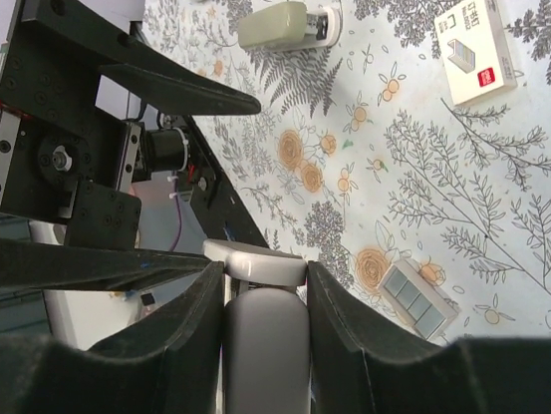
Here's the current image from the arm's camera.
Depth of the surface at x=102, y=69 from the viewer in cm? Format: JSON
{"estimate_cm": 20.9}
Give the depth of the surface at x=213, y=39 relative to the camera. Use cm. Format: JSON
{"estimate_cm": 49.2}
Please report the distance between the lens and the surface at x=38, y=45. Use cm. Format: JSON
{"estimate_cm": 18.7}
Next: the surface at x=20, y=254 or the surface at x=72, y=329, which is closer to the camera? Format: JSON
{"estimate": "surface at x=20, y=254"}
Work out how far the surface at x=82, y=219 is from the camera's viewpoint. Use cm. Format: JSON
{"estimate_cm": 21.4}
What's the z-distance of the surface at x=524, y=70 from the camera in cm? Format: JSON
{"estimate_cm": 21.3}
